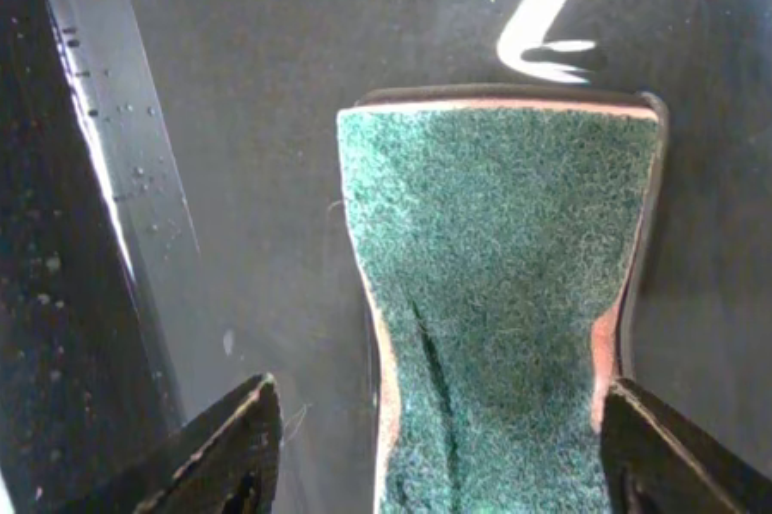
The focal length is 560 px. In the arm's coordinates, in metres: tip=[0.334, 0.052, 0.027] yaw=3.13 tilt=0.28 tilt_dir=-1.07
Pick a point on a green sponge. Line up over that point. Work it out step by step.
Green sponge: pixel (496, 274)
Where the gripper would land: (443, 385)
Error right in the picture ≈ 0.009 m
Error up in the picture ≈ 0.022 m
Picture right, in the arm's axes = (cos(yaw), sin(yaw)) = (cos(3.13), sin(3.13)) = (-1.000, 0.012)
Picture up, in the arm's axes = (-sin(yaw), cos(yaw)) = (-0.012, -1.000)
Move = error right × picture right + error up × picture up = 0.009 × (-1.000, 0.012) + 0.022 × (-0.012, -1.000) = (-0.009, -0.022) m
Target = tip + move = (0.334, 0.052) + (-0.009, -0.022) = (0.325, 0.030) m
Distance to move = √((-0.009)² + (-0.022)²) = 0.024 m
Lined up before the move (within 0.02 m)? 0.024 ≥ 0.02, so no
